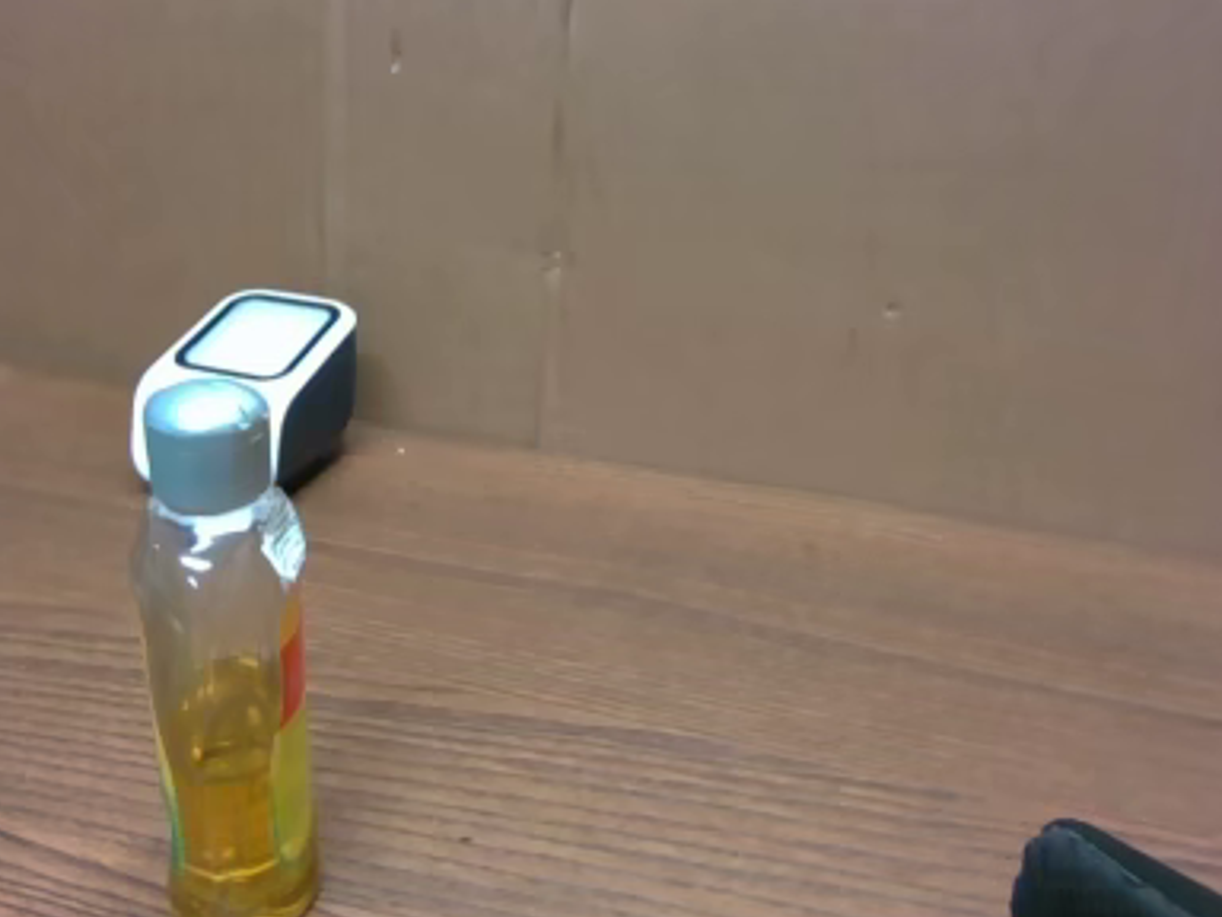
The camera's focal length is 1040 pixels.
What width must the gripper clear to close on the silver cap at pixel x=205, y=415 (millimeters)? 30 millimeters wide.
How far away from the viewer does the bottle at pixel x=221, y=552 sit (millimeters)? Depth: 263 millimeters.
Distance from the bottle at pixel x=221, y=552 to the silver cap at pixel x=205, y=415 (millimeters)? Approximately 35 millimeters.
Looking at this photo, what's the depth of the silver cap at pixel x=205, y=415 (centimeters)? About 25.4 centimeters from the camera.
